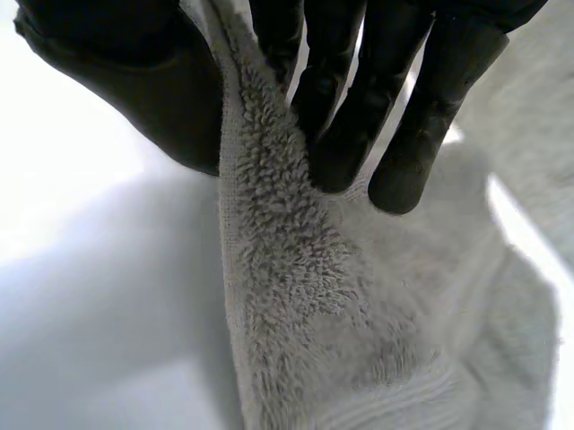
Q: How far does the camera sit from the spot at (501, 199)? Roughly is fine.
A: 20 in
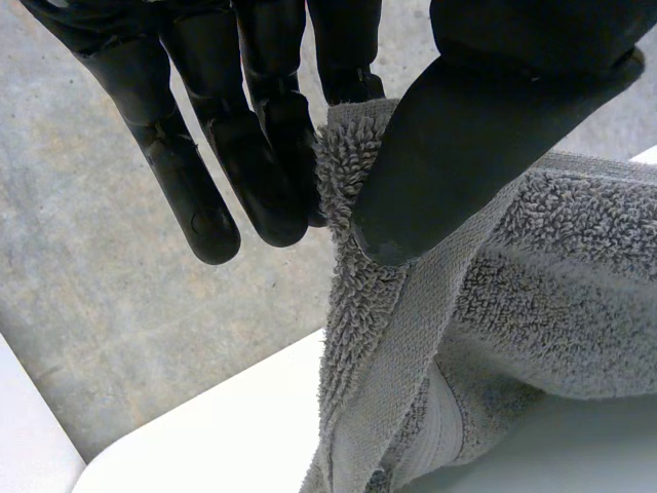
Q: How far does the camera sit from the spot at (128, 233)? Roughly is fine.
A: 23 in
